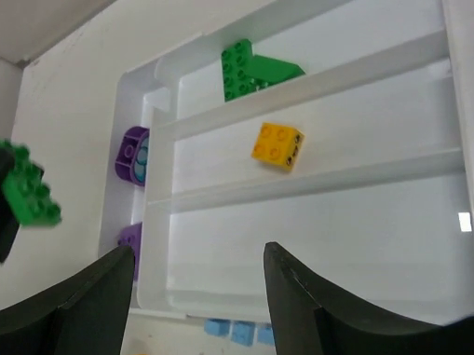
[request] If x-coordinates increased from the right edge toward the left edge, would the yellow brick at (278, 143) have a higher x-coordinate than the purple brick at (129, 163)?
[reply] No
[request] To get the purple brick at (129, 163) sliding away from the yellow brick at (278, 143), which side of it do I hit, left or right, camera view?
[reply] Right
